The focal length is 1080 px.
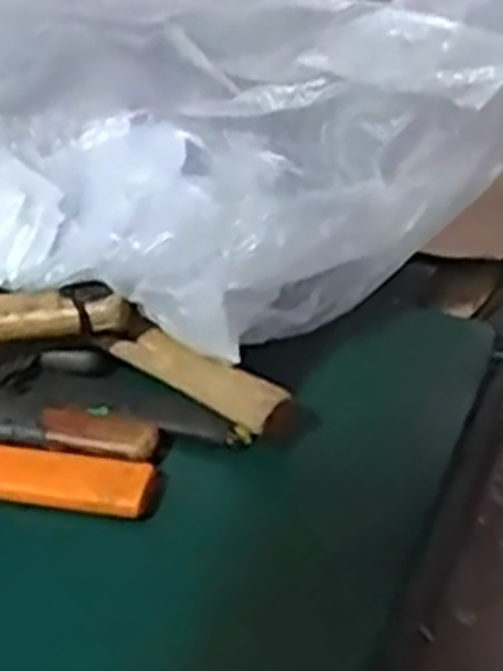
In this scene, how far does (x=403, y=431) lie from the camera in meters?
0.502

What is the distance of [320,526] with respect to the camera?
0.469 meters

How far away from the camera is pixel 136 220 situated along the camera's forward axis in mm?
507

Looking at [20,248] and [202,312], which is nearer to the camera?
[202,312]

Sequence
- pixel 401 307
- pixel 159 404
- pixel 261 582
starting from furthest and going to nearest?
pixel 401 307
pixel 159 404
pixel 261 582

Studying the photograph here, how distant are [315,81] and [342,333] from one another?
12.5 cm

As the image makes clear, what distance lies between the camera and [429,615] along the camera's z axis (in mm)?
1266

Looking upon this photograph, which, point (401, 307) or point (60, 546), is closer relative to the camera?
point (60, 546)

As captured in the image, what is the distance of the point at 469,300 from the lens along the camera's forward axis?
0.572 m

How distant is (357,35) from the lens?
466 millimetres

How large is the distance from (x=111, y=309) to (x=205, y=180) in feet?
0.273

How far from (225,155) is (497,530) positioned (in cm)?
99.4

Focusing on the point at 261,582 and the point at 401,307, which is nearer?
the point at 261,582

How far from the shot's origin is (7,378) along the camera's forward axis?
51.2 centimetres

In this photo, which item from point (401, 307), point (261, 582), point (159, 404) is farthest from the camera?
point (401, 307)

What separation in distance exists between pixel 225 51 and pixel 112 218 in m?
0.096

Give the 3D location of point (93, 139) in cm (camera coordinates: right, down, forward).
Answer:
(-8.3, -10.3, 56.4)

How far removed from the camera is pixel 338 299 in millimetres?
530

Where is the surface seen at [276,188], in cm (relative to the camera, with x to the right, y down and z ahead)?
(1.2, -7.2, 53.5)

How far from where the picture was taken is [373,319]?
0.548m

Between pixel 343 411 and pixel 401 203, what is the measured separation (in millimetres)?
99

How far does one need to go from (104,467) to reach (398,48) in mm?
217

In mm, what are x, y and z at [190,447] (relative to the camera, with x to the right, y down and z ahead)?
(-27, 50, 486)
